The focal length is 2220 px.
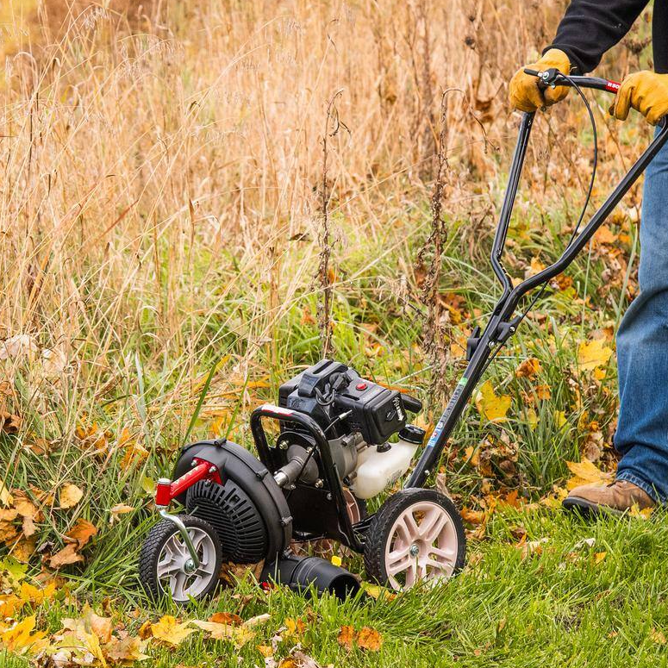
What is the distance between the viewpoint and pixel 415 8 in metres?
11.9

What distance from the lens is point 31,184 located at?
23.8ft

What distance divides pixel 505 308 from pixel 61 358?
1.40 metres

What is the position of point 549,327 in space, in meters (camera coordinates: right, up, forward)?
(0.92, 0.03, 9.46)

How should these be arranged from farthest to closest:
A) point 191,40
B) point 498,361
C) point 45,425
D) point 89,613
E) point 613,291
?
point 191,40
point 613,291
point 498,361
point 45,425
point 89,613

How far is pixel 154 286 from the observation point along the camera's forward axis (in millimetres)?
8420

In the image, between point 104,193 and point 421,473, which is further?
point 104,193

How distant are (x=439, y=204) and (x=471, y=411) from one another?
100 centimetres

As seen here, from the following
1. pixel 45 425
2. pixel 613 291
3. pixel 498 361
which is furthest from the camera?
pixel 613 291

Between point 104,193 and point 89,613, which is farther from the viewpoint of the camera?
point 104,193

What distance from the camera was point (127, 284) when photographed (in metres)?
8.08

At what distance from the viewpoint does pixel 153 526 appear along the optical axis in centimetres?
628

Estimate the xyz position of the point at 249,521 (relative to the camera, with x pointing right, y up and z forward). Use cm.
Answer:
(-23, -50, 596)

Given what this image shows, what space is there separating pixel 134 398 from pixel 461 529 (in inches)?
48.3

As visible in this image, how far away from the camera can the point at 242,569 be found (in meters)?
6.39

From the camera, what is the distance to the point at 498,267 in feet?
22.7

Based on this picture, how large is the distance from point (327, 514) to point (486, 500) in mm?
1696

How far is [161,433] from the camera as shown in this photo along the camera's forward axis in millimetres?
7428

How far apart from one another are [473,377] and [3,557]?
4.89ft

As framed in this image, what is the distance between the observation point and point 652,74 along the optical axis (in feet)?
20.8

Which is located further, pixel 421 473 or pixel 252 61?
pixel 252 61

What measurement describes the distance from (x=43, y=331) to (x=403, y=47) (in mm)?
4960

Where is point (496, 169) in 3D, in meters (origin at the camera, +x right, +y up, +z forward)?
(0.85, 0.86, 11.54)
